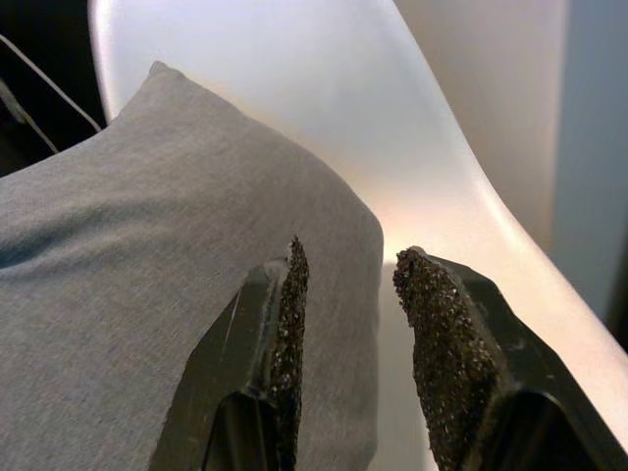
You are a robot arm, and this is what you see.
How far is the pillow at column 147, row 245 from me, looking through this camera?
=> Looks like 0.182m.
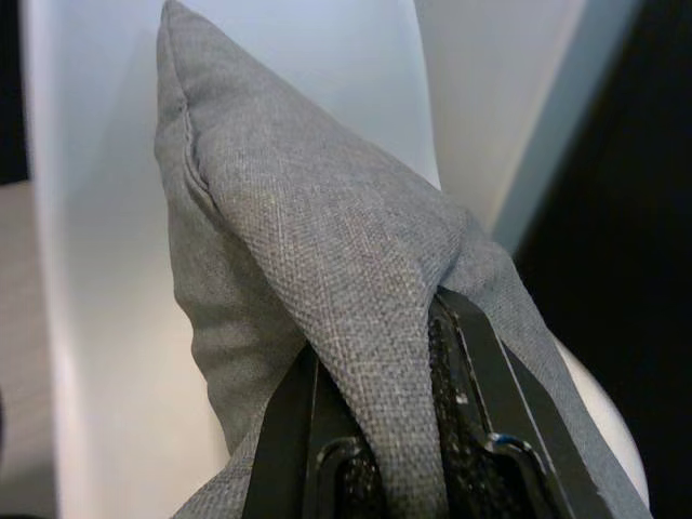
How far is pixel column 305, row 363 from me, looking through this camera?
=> Looks like 0.070m.
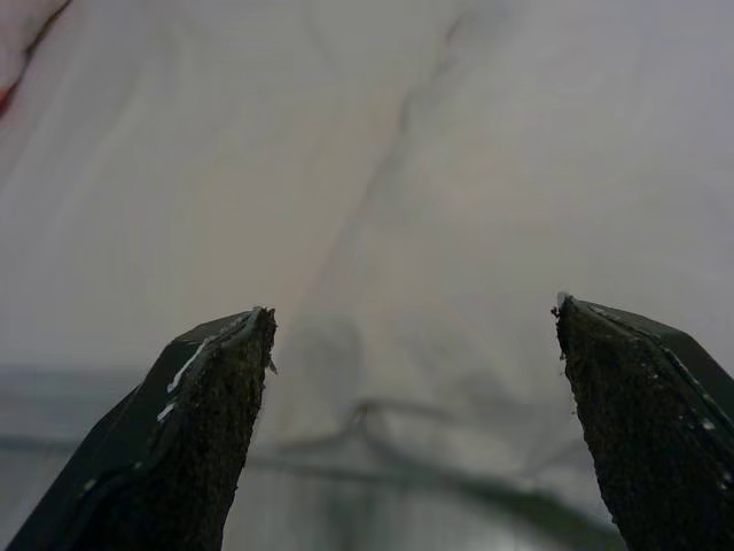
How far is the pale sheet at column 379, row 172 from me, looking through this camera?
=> Looks like 0.291m.
